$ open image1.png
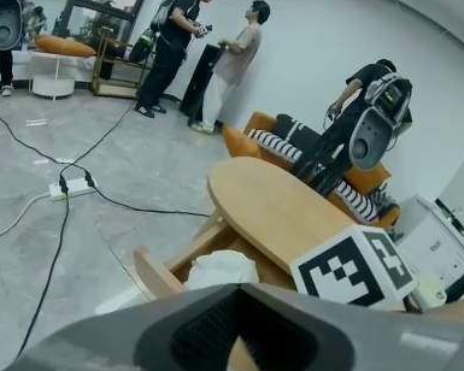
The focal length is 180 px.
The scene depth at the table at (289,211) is forty-five centimetres.
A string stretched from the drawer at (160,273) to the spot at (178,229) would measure sixty centimetres.
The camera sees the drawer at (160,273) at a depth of twenty-three centimetres.
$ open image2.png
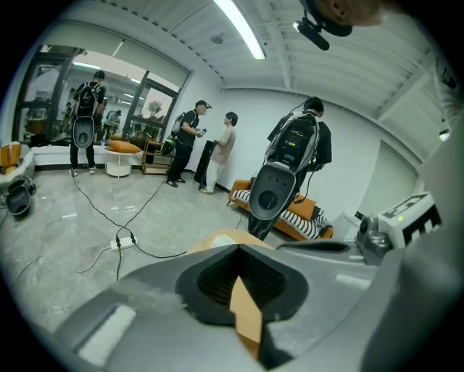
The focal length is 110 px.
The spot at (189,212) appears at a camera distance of one hundred thirty-eight centimetres.
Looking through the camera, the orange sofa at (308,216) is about one hundred fifty-six centimetres away.
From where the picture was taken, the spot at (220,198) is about two hundred sixteen centimetres away.
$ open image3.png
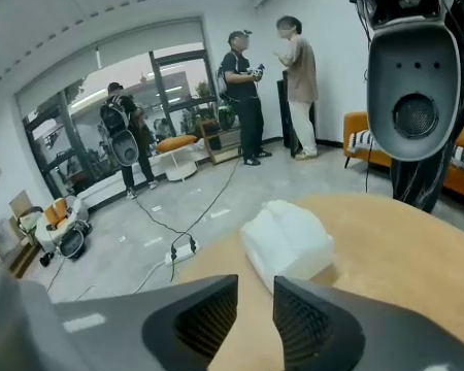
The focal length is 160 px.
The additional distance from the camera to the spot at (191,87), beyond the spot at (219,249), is two hundred twenty-five centimetres.
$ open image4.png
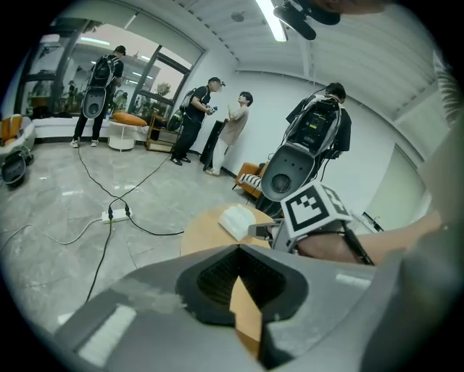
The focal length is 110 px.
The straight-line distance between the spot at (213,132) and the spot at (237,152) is sixty-nine centimetres.
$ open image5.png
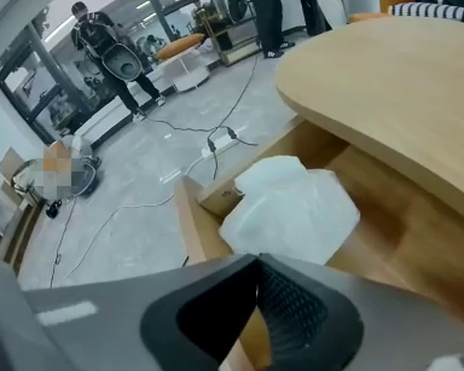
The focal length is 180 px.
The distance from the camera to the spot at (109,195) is one hundred twenty-four centimetres.
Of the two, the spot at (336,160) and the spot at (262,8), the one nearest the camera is the spot at (336,160).
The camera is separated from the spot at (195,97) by one hundred seventy-four centimetres.
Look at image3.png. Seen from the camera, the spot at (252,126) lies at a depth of one hundred eighty-five centimetres.
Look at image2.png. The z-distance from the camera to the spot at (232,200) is one hundred seventy-nine centimetres.
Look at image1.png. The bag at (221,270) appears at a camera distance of twenty-five centimetres.
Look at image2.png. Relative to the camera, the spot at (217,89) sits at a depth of two hundred forty-two centimetres.
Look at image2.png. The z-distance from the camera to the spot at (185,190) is one hundred ninety-four centimetres.
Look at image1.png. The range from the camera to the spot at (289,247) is thirty-three centimetres.
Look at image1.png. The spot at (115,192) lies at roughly eighty-one centimetres from the camera.
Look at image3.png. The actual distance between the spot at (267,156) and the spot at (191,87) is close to one hundred seventy-nine centimetres.
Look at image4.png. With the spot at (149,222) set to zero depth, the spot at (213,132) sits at one hundred sixty centimetres.
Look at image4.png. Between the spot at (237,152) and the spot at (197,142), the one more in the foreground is the spot at (237,152).
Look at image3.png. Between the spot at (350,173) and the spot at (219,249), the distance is one hundred forty-three centimetres.
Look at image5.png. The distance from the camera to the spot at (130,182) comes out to one hundred twenty-one centimetres.
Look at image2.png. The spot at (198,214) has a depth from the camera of one hundred forty-two centimetres.
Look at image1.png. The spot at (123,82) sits two hundred one centimetres from the camera.
